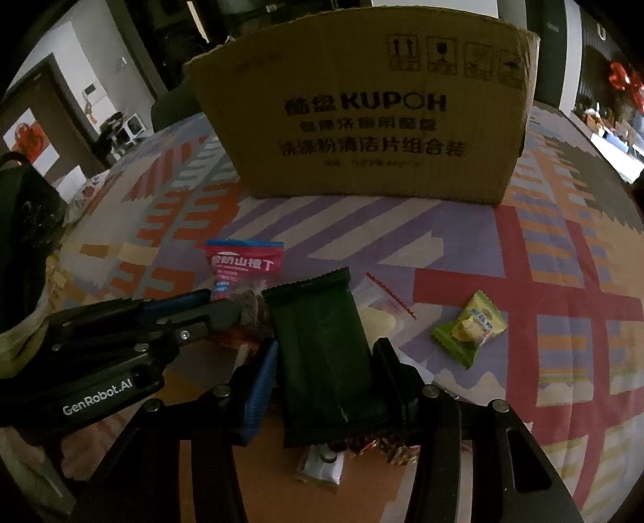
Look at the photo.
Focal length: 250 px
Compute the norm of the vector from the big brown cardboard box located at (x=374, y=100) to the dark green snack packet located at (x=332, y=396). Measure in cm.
Roughly 16.2 cm.
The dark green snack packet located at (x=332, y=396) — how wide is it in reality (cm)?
Roughly 4.4 cm.
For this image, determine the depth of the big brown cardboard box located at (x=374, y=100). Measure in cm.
Roughly 12.0 cm.
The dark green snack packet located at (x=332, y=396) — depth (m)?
Roughly 0.100 m.
